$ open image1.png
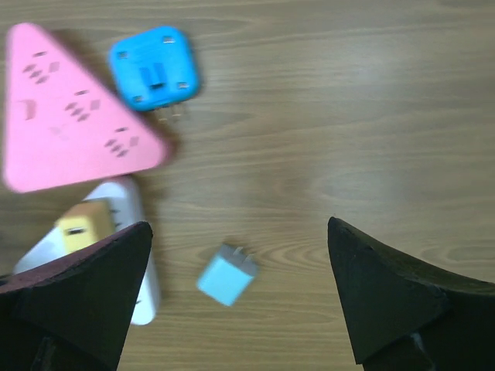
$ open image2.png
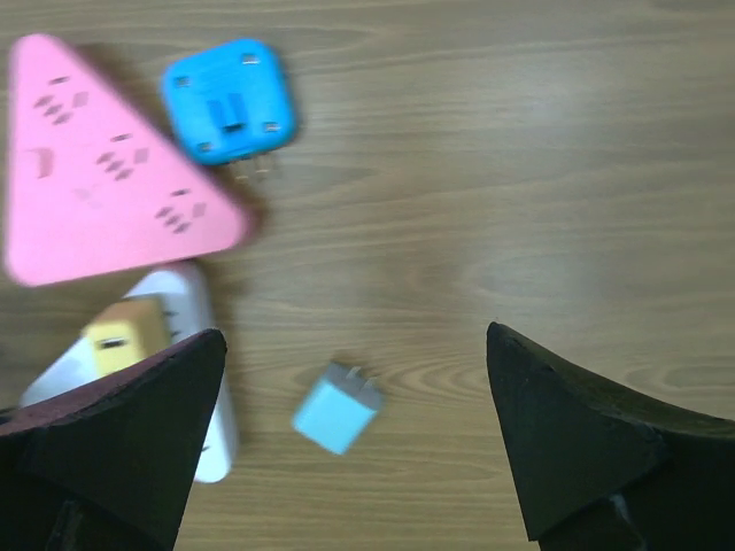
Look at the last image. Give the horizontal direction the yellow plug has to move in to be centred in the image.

right

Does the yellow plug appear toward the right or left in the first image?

left

